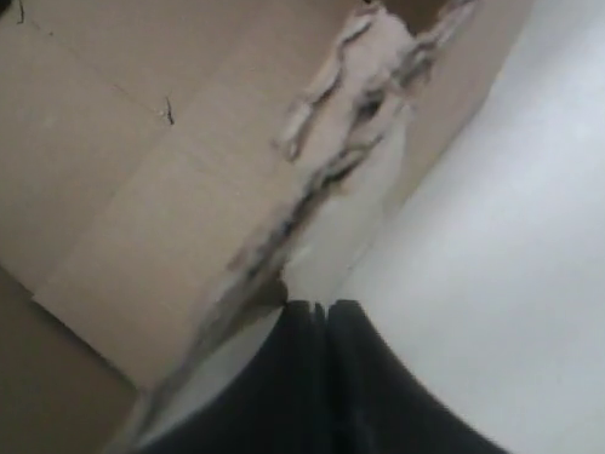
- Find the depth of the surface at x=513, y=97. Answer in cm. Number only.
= 24.7
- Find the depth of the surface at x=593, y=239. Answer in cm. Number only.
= 23.9
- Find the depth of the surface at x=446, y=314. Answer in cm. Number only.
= 24.9
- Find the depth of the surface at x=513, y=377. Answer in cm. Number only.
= 24.3
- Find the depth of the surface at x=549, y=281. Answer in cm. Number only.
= 24.2
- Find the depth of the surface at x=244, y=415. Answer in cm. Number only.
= 7.4
